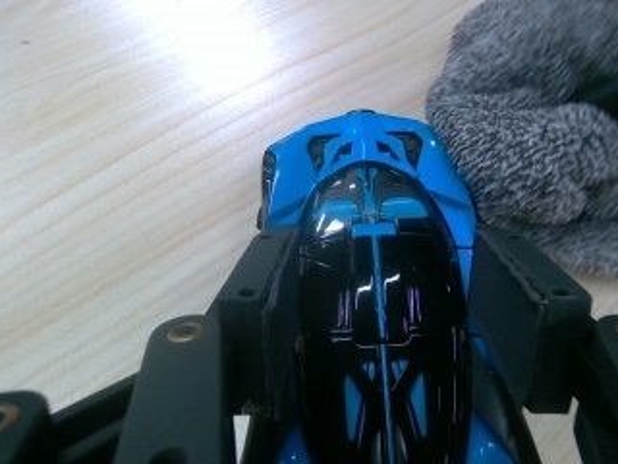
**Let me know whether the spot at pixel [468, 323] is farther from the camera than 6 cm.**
yes

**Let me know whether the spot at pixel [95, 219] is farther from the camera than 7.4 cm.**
yes

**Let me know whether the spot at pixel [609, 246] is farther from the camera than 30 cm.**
no

